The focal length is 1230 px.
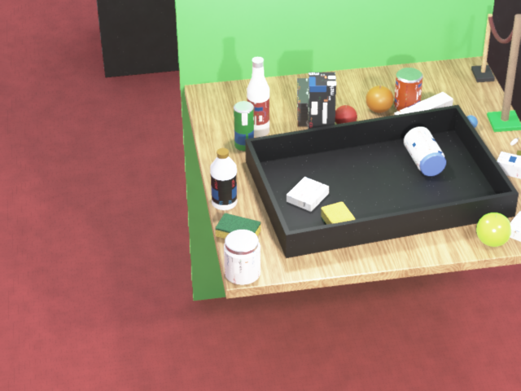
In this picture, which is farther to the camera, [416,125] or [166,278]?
[166,278]

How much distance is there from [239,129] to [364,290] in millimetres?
1082

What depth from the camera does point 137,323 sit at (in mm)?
4027

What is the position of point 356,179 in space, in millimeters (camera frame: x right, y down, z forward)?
(250, -42, 3211)

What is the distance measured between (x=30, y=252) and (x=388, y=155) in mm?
1566

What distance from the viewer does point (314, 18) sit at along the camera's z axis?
349.6 centimetres

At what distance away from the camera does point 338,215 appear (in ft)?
9.98

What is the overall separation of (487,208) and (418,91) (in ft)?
1.63

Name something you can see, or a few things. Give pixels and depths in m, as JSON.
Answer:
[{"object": "box", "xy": [308, 194], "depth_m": 3.128}]

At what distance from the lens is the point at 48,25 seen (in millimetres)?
5491

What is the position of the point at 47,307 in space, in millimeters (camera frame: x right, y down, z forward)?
(-710, 373, 4090)

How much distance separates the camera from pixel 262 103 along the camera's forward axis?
10.822 feet

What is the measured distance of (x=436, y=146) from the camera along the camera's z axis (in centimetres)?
320.7

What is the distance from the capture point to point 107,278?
4199mm

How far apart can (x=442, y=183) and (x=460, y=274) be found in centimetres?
106.7

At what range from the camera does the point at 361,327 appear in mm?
4004

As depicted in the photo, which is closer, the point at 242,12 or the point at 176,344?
the point at 242,12

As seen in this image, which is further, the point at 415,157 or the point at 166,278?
the point at 166,278
